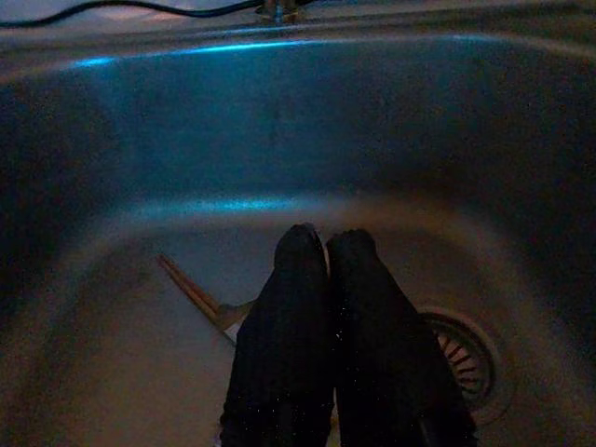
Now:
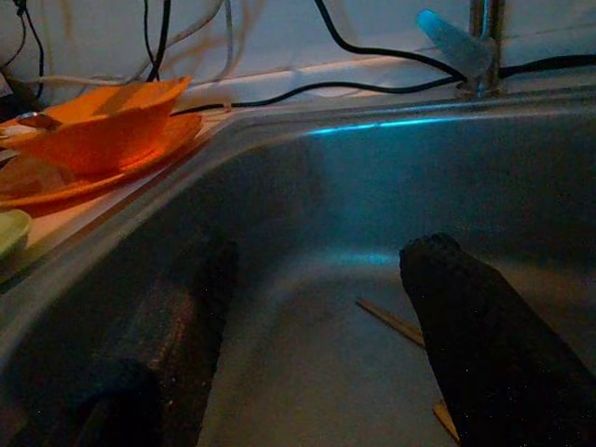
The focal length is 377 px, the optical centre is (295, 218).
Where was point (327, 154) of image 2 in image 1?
[115, 89]
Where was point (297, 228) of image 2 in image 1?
[95, 182]
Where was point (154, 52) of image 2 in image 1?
out of view
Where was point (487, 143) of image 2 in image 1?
[288, 73]
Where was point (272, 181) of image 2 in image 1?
[46, 126]
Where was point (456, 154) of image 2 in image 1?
[259, 85]
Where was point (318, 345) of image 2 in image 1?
[137, 309]
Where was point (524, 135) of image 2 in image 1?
[322, 63]
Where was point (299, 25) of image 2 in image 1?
out of view
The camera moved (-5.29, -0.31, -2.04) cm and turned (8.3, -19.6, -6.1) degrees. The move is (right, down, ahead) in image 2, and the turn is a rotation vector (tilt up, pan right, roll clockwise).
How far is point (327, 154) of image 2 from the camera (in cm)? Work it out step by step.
Match in image 1: (115, 89)
Lens distortion: small
Without the rotation = (115, 89) rotated by (-8.3, 19.6, 6.1) degrees = (269, 147)
Shift in x = 269 − 327 = -58 px
Pixels from centre = 269 − 295 = -26 px
Depth = (focal length × move right − pixels from centre × move ahead) ÷ shift = (377 × (-5.29) − (-26) × (-2.04)) ÷ (-58) = (-1994.33 − 53.04) ÷ (-58) = -2047.37 ÷ (-58) = 35.3 cm
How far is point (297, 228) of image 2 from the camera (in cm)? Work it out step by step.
Match in image 1: (95, 182)
Lens distortion: small
Without the rotation = (95, 182) rotated by (-8.3, 19.6, 6.1) degrees = (242, 226)
Shift in x = 242 − 297 = -55 px
Pixels from centre = 242 − 295 = -53 px
Depth = (focal length × move right − pixels from centre × move ahead) ÷ shift = (377 × (-5.29) − (-53) × (-2.04)) ÷ (-55) = (-1994.33 − 108.12) ÷ (-55) = -2102.45 ÷ (-55) = 38.2 cm
